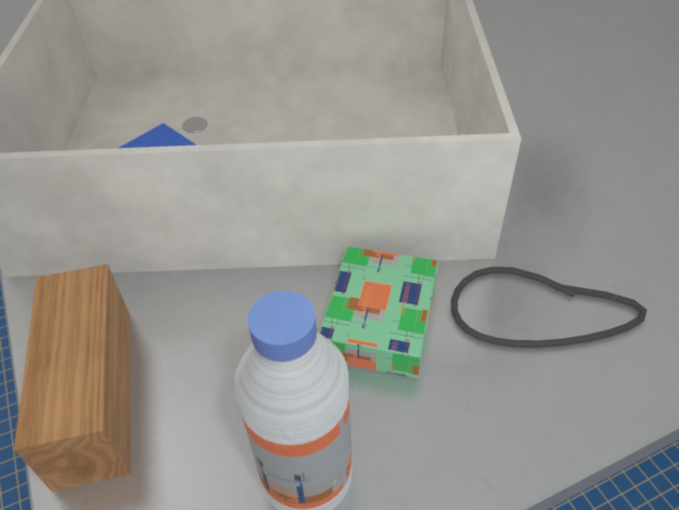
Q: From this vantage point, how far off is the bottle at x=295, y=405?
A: about 29.3 cm
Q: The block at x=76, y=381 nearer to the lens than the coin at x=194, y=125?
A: yes
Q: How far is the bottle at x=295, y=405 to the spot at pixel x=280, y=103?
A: about 44.4 cm
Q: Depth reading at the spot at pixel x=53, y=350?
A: about 39.8 cm
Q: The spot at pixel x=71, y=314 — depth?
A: about 41.7 cm
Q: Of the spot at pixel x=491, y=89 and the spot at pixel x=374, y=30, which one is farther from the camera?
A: the spot at pixel x=374, y=30
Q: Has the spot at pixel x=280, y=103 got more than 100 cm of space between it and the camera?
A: no
